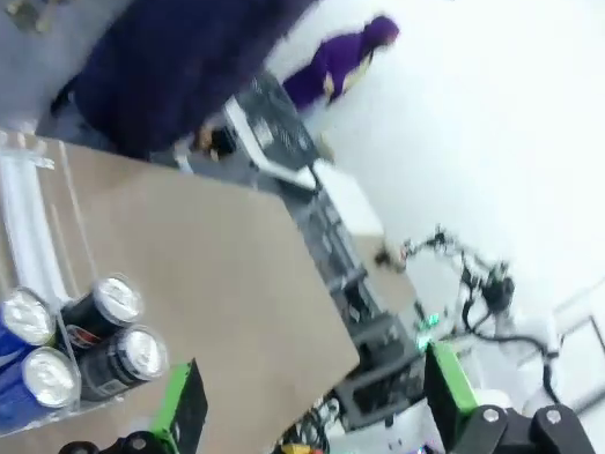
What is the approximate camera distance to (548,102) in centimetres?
377.8

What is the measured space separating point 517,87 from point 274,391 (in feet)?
14.220

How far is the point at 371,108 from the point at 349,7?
139.4 cm

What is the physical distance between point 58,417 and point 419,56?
4.837m

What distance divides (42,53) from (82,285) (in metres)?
1.859

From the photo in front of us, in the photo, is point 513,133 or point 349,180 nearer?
point 349,180

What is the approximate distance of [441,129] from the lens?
4.282m

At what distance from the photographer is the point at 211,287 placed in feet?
2.623

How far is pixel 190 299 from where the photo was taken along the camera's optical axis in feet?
2.380

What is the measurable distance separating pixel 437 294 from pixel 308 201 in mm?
1748

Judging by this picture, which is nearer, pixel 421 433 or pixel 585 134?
pixel 421 433

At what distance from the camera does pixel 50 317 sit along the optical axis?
311mm

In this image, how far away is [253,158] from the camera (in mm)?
1297

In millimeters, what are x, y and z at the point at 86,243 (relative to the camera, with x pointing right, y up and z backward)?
(-324, -24, -572)

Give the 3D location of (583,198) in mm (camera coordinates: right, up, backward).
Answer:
(2855, 297, -3600)

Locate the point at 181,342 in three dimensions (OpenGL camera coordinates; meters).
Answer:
(-0.196, -0.187, -0.644)

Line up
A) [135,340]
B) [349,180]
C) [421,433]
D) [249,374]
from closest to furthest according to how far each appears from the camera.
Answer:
[135,340]
[249,374]
[421,433]
[349,180]

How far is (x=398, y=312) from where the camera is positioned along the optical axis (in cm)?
268.1

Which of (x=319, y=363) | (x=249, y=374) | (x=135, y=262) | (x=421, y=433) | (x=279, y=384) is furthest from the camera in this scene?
(x=319, y=363)

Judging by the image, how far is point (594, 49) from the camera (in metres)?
3.517

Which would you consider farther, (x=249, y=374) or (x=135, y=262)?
(x=249, y=374)

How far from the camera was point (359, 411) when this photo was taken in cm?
282.2

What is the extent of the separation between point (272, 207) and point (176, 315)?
66.3 cm
